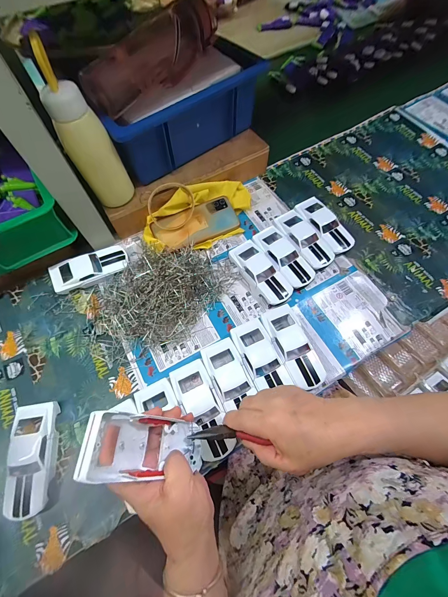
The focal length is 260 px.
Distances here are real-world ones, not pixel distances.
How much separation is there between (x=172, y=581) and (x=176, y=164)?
1.866 feet

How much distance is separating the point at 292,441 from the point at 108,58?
1.987ft

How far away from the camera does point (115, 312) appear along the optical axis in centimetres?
42.9

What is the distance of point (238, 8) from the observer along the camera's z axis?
967mm

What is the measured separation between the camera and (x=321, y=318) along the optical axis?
1.440 ft

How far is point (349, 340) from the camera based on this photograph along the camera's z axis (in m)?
0.423

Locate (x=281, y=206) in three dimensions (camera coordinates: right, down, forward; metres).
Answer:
(0.122, -0.193, 0.546)

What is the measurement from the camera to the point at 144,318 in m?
0.421

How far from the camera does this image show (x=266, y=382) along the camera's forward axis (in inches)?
14.78

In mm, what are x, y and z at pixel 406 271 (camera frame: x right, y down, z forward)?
(333, -48, 474)

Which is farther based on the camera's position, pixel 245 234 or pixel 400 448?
pixel 245 234

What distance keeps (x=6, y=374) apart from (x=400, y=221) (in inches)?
30.03

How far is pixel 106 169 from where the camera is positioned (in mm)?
408

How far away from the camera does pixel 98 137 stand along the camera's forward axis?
371 mm

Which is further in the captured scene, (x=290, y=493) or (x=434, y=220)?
(x=434, y=220)

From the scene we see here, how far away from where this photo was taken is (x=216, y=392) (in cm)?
37.5

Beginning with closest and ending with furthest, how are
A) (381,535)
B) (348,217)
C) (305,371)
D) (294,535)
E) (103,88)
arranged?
(381,535) → (294,535) → (305,371) → (103,88) → (348,217)

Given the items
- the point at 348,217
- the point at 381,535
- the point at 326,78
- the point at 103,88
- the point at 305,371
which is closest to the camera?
the point at 381,535

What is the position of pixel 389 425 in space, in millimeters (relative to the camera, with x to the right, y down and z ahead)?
(163, 125, 255)

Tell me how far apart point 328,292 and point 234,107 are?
0.384 m

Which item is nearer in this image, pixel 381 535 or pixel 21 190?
pixel 381 535

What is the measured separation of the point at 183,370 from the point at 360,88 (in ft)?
3.323

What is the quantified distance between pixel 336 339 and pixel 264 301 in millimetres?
132
